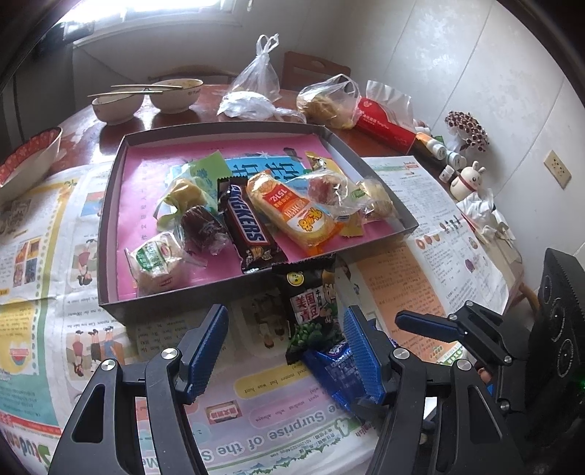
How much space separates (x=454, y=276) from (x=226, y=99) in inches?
19.07

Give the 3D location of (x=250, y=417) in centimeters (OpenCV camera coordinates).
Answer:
(-2.5, 11.0, 11.7)

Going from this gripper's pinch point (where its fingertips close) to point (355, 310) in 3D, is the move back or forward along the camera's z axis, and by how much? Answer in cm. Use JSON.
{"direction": "back", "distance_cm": 2.0}

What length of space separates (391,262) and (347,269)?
0.063 m

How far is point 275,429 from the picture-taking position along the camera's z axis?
115 mm

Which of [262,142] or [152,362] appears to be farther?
[262,142]

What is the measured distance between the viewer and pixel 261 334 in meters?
0.157

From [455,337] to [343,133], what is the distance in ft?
1.494

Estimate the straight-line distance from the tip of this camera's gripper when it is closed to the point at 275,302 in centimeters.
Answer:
4.6

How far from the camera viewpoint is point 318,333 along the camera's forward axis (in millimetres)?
148

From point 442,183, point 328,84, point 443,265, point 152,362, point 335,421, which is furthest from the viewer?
point 442,183

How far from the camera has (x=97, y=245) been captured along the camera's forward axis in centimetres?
11.6

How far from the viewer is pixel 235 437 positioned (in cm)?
10.6

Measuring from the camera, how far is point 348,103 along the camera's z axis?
42.3cm

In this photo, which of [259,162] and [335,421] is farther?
[259,162]

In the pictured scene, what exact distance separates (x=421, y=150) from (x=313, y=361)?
62.0cm

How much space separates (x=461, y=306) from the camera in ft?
0.747

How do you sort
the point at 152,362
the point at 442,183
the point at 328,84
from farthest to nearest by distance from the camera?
the point at 442,183 → the point at 328,84 → the point at 152,362

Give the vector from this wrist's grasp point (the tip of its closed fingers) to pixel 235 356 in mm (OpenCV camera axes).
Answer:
(-36, 39, 11)

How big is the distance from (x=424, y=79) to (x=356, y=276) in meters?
1.053

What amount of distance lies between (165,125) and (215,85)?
0.352 meters

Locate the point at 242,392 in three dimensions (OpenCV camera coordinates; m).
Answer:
(-0.031, 0.095, 0.127)

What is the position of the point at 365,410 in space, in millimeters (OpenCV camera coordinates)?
(50, 103, 112)

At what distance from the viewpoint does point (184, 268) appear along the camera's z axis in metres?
0.138

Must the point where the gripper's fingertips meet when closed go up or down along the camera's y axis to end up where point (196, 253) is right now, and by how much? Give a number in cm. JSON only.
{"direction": "up", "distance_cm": 3.2}

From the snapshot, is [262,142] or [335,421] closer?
[335,421]

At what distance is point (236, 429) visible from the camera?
0.359 feet
